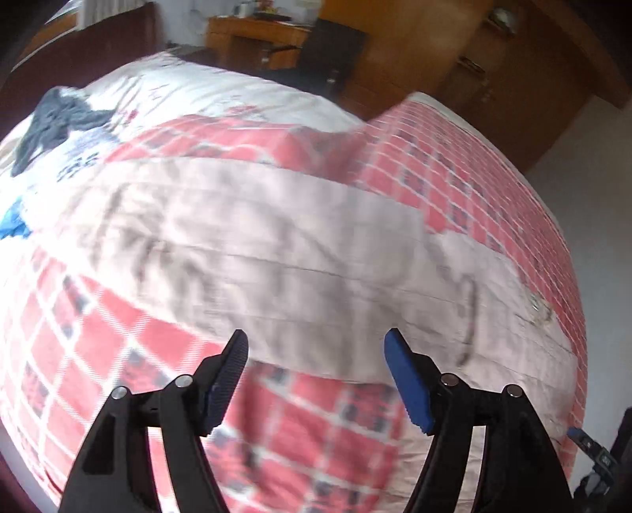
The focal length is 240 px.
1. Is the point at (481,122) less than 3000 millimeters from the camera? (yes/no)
Yes
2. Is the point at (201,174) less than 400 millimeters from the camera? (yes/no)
Yes
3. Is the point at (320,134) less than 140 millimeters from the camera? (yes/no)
No
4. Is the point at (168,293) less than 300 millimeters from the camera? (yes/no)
Yes
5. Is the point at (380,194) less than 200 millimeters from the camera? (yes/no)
No
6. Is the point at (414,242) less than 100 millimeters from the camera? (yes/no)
No
